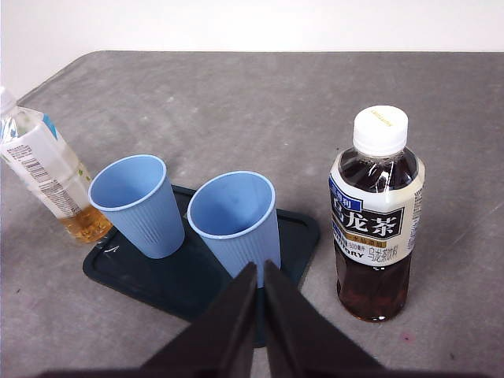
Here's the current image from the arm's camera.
Question: Does the hand have to go higher or lower in its camera image to point at the cap @ (x=380, y=125)?
Answer: up

Question: Does the hand have to go higher or lower in its camera image to point at the tray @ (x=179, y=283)?
Answer: down

Question: How far should the fingers shift up or down, in the wrist frame, to be in line with the bottle @ (x=376, y=176) (inches)? Count up as positive.
Answer: +0.1

Question: how far is the tray in front of gripper along the direction its pointing
In inches, please.
Answer: 8.9

Question: What is the remaining forward travel for the fingers to reach the cap @ (x=380, y=125) (inches)?
Answer: 3.8

Question: how much further forward from the gripper tips to the bottle @ (x=376, y=176)
In inches, please.
Answer: 3.6

